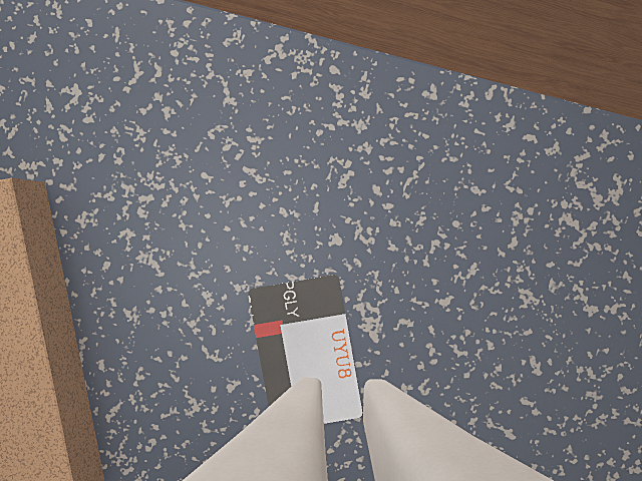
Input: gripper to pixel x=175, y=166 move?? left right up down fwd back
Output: Left by 8.9 centimetres, then up by 8.1 centimetres, then forward by 14.5 centimetres
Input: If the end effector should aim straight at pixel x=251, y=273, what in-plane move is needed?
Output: Left by 4.5 centimetres, then up by 1.9 centimetres
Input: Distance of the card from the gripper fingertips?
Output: 14.2 centimetres
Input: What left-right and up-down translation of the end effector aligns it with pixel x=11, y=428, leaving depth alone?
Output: Left by 16.9 centimetres, then down by 6.0 centimetres
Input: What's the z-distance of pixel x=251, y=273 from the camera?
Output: 27.7 centimetres
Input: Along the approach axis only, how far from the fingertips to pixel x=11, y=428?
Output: 11.4 centimetres
